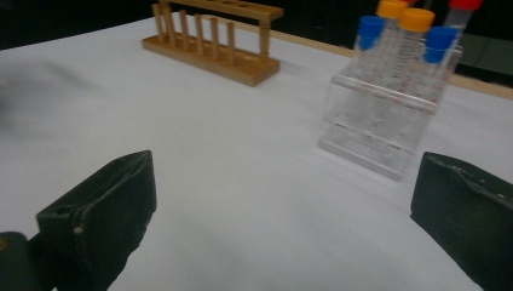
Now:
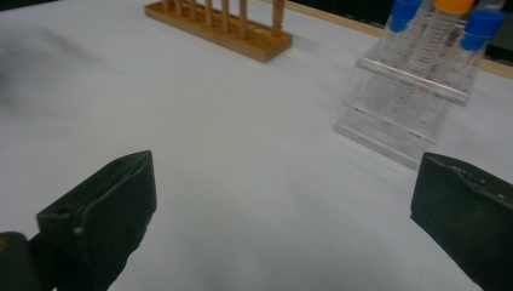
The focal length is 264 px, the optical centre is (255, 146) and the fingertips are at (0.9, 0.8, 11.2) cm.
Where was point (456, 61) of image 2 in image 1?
[425, 75]
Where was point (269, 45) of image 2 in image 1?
[256, 70]
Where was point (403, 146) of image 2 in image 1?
[385, 158]
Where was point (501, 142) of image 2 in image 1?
[483, 153]
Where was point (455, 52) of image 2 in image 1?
[422, 67]
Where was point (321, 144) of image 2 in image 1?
[305, 160]
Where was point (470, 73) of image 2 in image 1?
[439, 86]
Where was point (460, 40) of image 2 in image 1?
[424, 55]
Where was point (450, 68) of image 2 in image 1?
[420, 81]
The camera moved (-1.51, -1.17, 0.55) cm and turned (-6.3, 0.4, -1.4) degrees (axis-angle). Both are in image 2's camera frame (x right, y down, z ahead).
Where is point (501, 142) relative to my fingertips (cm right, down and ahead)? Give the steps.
In image 1: (483, 153)
Lens distortion: small
Corrected for the turn = (483, 153) rotated by (6.3, -0.4, 1.4) degrees = (480, 130)
Disparity in x = 480 − 501 = -21 px
Pixels from centre = 480 − 255 = 225 px
Depth = (focal length × move right − pixels from centre × move ahead) ÷ disparity = (264 × (-1.51) − 225 × 0.55) ÷ (-21) = (-398.64 − 123.75) ÷ (-21) = -522.39 ÷ (-21) = 24.9 cm
Right of the camera ≈ 23.5 cm
Down from the camera ≈ -0.4 cm
Offset = (right, down, depth) − fingertips = (23.5, -0.4, 24.9) − (0.9, 0.8, 11.2) = (22.6, -1.2, 13.7) cm
Between the fingers? no
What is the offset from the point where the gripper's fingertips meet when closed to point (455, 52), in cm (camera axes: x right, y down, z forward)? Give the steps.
In image 1: (422, 67)
Lens distortion: small
Corrected for the turn = (422, 67) rotated by (6.3, -0.4, 1.4) degrees = (428, 39)
Disparity in x = 428 − 455 = -27 px
Pixels from centre = 428 − 255 = 173 px
Depth = (focal length × move right − pixels from centre × move ahead) ÷ disparity = (264 × (-1.51) − 173 × 0.55) ÷ (-27) = (-398.64 − 95.15) ÷ (-27) = -493.79 ÷ (-27) = 18.3 cm
Right of the camera ≈ 14.1 cm
Down from the camera ≈ -6.6 cm
Offset = (right, down, depth) − fingertips = (14.1, -6.6, 18.3) − (0.9, 0.8, 11.2) = (13.2, -7.4, 7.1) cm
Between the fingers? no
